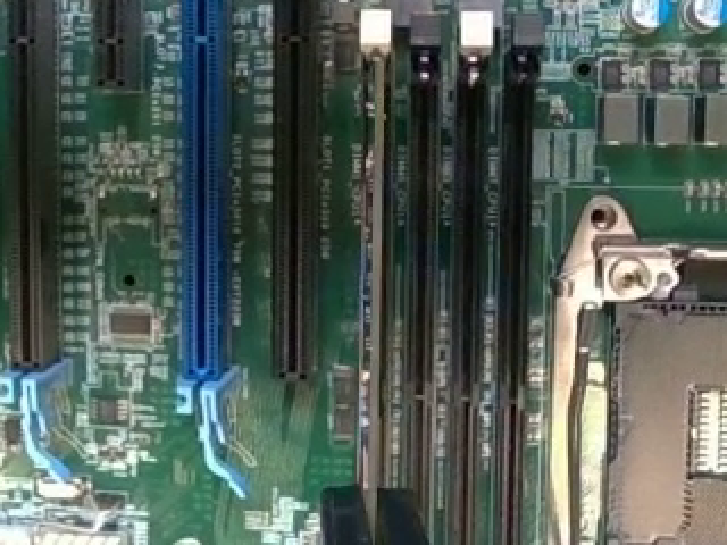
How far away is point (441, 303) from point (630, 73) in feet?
0.215

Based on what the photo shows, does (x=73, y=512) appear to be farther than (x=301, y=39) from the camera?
Yes

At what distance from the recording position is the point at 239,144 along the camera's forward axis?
0.203 meters

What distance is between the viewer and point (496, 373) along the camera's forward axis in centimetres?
20.7

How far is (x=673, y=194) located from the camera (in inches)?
7.90

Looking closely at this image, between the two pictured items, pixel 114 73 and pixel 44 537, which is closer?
pixel 114 73

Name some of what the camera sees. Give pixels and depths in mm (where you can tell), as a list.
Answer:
- open CPU socket (721, 407): 207 mm
- white slot clip (373, 32): 180 mm
- ram (373, 262)

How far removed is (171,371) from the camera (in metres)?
0.213

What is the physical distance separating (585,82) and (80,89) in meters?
0.115

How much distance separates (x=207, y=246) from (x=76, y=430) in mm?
59

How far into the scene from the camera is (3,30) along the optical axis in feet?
0.658

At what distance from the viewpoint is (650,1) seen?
187 millimetres

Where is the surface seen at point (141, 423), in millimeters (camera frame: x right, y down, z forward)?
(-53, 36, 215)

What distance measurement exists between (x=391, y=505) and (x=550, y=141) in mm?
97

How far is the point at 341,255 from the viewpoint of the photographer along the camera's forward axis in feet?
0.676

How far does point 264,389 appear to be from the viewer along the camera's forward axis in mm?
212

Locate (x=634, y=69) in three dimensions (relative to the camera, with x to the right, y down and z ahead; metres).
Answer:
(0.059, -0.045, 0.197)
